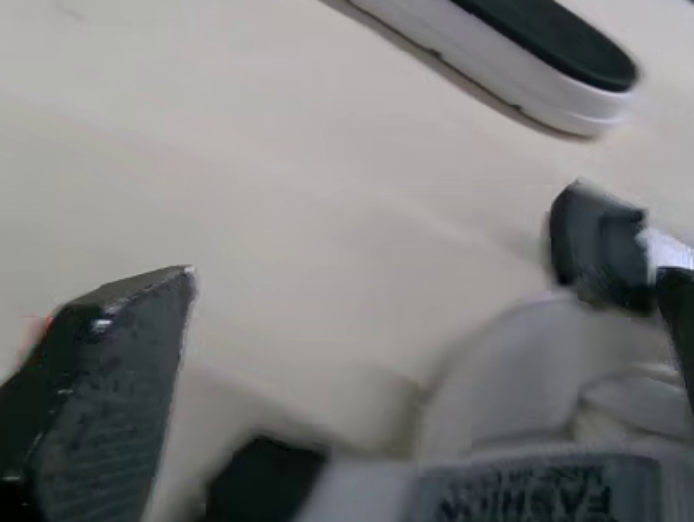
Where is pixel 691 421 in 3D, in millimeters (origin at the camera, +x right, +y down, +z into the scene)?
(48, 23, 90)

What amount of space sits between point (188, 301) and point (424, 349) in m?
0.08

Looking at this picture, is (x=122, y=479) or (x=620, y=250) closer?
(x=122, y=479)

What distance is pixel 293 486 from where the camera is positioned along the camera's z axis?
104 millimetres

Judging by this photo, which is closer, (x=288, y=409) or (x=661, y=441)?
(x=661, y=441)

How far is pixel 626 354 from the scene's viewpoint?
0.336 ft

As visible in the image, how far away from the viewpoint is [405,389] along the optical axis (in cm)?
15.6

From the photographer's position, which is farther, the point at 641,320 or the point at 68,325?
the point at 641,320

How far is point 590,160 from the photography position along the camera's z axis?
0.921 feet

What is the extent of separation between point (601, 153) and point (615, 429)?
22.1 centimetres

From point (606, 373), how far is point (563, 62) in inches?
7.86

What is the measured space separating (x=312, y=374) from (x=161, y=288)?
6.3 centimetres

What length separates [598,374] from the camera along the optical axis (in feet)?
0.34

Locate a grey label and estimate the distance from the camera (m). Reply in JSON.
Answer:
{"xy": [523, 517], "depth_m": 0.078}

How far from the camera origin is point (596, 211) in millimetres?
111

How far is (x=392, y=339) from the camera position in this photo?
16.6cm

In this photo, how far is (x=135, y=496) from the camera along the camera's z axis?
78mm

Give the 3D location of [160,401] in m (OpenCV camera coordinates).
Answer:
(-0.025, 0.019, 0.088)
